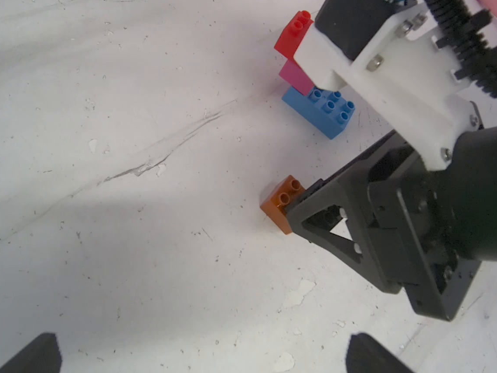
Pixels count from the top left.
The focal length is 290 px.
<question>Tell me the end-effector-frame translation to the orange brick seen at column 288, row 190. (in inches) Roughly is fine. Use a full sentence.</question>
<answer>The TCP reaches the orange brick seen at column 288, row 190 after a tool-frame translation of 3 in right, 1 in down and 6 in forward.</answer>
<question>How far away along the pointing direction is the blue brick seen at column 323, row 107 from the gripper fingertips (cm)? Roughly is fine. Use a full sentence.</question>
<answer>Projected onto the approach axis, the distance from the fingertips to the blue brick seen at column 323, row 107 comes to 21 cm.</answer>
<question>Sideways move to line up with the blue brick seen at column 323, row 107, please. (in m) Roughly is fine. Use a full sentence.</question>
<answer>In the left-right direction, the blue brick seen at column 323, row 107 is displaced from the claw by 0.11 m right.</answer>
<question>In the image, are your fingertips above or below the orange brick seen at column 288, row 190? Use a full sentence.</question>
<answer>In the image, the fingertips are below the orange brick seen at column 288, row 190.</answer>
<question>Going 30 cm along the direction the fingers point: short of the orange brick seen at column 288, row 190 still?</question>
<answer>no</answer>
